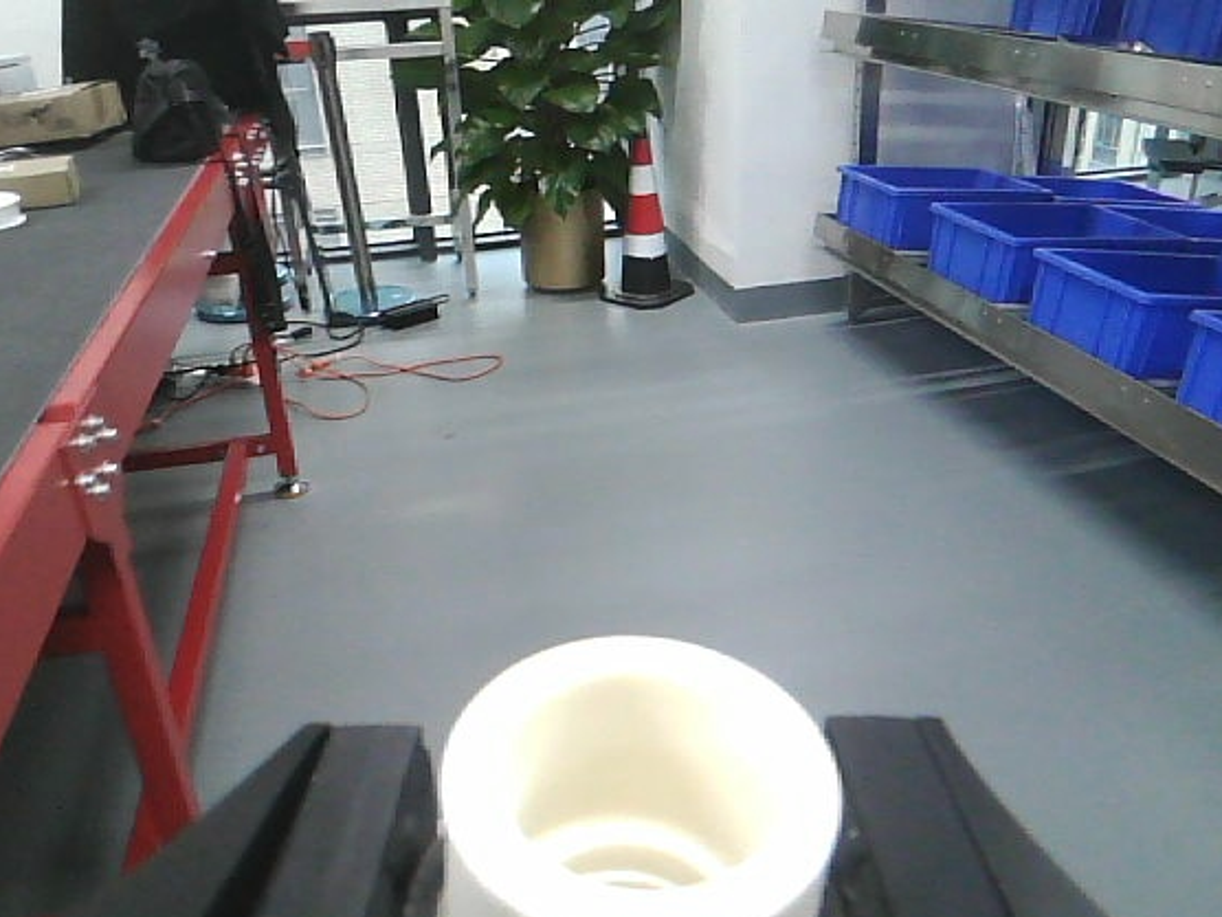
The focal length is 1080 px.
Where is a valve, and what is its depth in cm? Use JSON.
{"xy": [640, 825], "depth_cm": 11.0}
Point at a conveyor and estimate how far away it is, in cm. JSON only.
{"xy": [14, 330], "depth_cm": 120.5}
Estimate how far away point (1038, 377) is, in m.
2.18
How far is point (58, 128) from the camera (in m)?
2.25
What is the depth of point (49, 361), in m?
1.11
